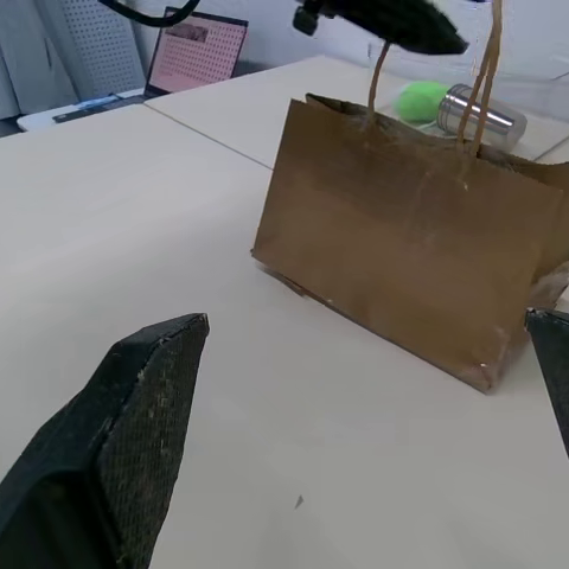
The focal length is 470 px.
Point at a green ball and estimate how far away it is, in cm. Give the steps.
Location: (417, 103)
Edges: (402, 93), (438, 109)
Apparent size = sqrt((438 - 402)^2 + (109 - 93)^2) = 39 px
True size: about 5.3 cm
Distance = focal length * true size / apparent size = 470 * 5.3 / 39 = 63.9 cm
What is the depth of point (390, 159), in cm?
28.8
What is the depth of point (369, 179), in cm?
29.9
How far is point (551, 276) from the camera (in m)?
0.271
